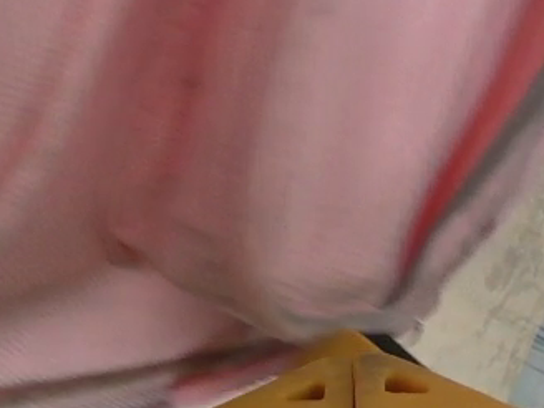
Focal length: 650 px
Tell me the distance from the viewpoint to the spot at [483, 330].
515 millimetres
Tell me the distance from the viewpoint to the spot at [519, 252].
511 millimetres
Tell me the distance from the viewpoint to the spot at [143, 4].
122 millimetres
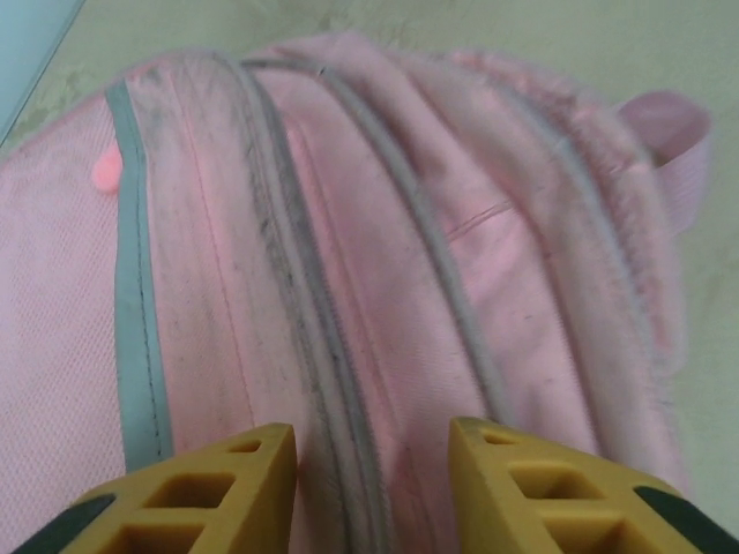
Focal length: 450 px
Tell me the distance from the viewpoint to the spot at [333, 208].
135 millimetres
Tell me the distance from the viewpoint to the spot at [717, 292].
155 millimetres
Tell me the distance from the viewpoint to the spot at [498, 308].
117 millimetres
